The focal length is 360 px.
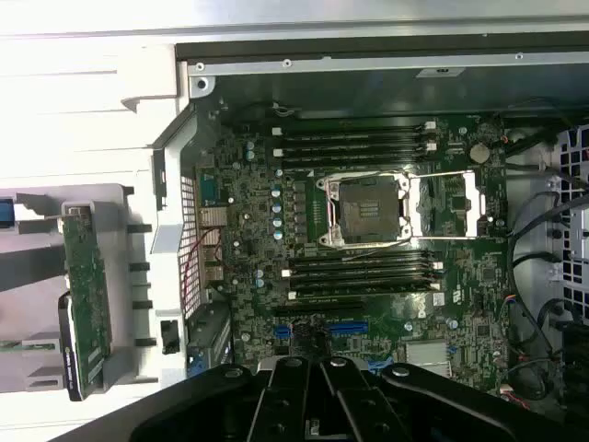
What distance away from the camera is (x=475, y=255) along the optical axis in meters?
0.367

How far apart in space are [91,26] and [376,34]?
0.950 feet

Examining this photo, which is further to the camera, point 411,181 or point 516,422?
point 411,181

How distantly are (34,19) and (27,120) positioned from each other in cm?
10.0

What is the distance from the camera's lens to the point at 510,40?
210 mm

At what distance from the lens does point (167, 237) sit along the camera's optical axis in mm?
214

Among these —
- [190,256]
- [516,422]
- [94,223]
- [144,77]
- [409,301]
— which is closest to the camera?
[516,422]

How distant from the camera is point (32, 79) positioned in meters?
0.364

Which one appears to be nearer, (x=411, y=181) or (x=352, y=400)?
(x=352, y=400)

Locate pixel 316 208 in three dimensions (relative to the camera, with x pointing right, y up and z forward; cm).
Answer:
(2.2, 1.6, 35.8)

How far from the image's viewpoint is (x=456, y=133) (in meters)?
0.362

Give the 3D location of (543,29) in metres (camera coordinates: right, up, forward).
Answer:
(0.254, 0.200, 0.365)

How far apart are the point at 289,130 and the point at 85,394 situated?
0.295 metres

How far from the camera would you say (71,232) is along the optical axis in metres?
0.293

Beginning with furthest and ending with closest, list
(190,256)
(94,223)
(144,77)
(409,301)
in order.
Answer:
(409,301) → (94,223) → (190,256) → (144,77)

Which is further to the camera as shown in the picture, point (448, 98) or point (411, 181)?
point (411, 181)

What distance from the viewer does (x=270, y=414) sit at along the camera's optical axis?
0.078 meters

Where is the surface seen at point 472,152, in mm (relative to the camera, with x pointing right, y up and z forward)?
(178, 72, 358)

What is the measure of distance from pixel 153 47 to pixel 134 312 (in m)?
0.273

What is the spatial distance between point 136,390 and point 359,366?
352 mm

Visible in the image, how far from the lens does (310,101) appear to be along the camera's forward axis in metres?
0.305

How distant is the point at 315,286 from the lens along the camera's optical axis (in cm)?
36.0

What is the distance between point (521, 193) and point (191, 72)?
34.7 cm
